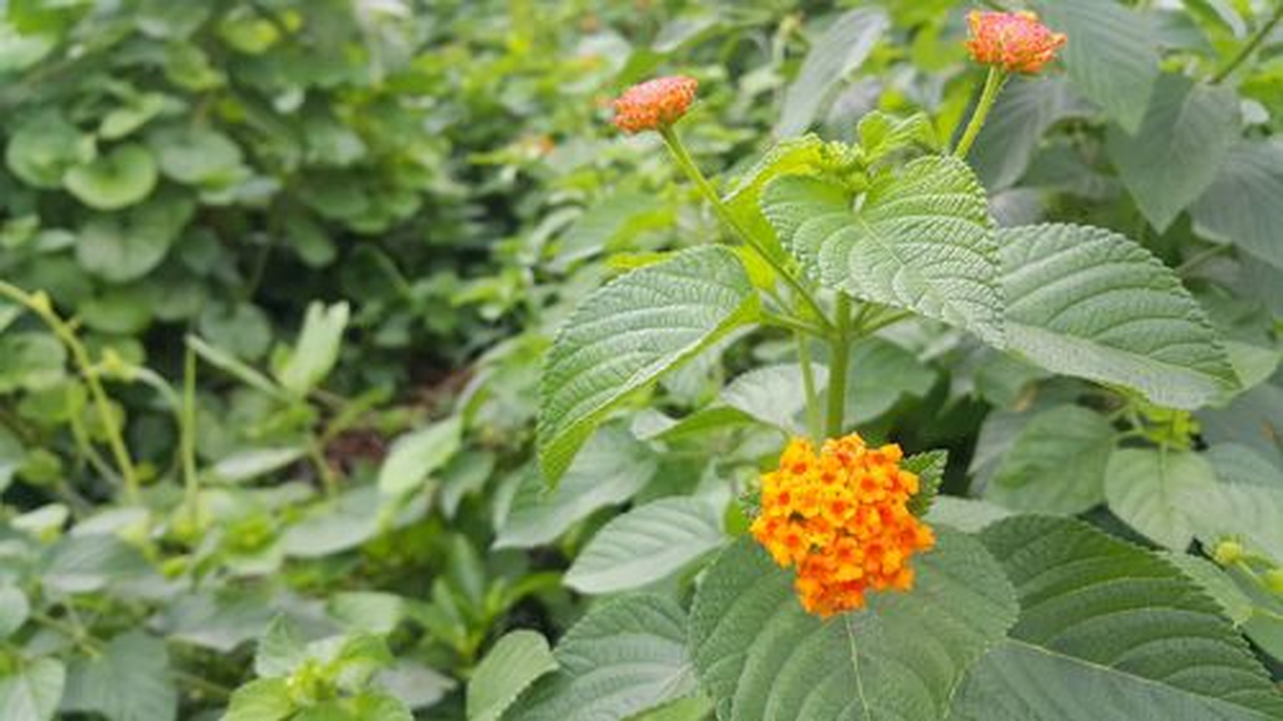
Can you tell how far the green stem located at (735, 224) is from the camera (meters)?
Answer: 0.379 m.
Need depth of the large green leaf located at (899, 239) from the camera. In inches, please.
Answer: 14.0 in.
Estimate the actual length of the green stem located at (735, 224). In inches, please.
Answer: 2.1 in.
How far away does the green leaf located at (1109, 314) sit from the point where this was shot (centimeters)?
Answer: 37.5 cm.
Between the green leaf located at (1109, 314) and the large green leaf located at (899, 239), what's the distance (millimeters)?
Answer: 51 mm.
